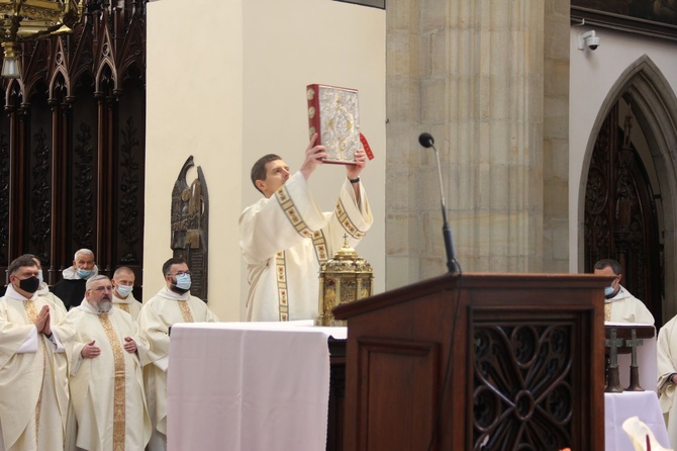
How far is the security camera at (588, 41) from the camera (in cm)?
1077.3
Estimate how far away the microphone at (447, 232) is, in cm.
323.6
